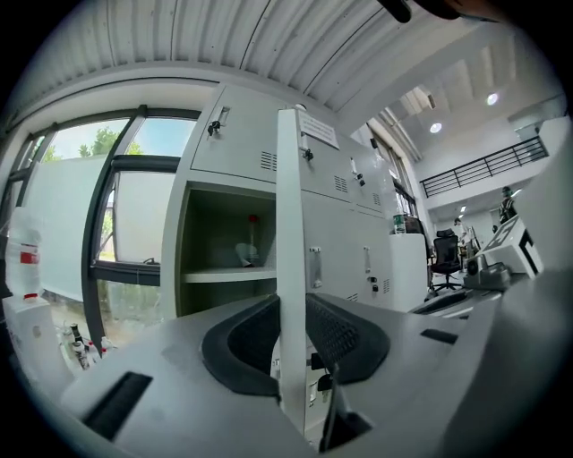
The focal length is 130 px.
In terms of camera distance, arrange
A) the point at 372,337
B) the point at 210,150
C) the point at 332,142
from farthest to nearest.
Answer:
1. the point at 332,142
2. the point at 210,150
3. the point at 372,337

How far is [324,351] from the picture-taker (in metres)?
0.07

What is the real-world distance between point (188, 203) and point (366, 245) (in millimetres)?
625

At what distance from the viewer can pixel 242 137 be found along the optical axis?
0.34 meters

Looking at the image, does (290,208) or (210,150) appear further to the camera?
(210,150)

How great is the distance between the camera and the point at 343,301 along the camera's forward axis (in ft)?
0.27

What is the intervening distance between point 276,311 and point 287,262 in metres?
0.04

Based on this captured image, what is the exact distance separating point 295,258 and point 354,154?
75.7 cm

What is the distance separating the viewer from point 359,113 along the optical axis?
1.17m

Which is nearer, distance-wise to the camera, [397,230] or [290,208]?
[290,208]

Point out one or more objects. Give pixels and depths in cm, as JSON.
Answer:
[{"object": "door", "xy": [288, 198], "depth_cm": 11.1}]

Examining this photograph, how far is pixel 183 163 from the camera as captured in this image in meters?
0.26

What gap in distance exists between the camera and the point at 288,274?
0.338 feet

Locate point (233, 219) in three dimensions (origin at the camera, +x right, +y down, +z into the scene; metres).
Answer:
(-0.264, -0.041, 0.609)

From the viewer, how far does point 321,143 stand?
20.08 inches

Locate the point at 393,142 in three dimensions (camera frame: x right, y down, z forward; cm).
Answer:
(386.9, -319.2, 377.4)

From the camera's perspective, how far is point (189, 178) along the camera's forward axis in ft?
0.85

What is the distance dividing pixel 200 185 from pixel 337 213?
423 millimetres
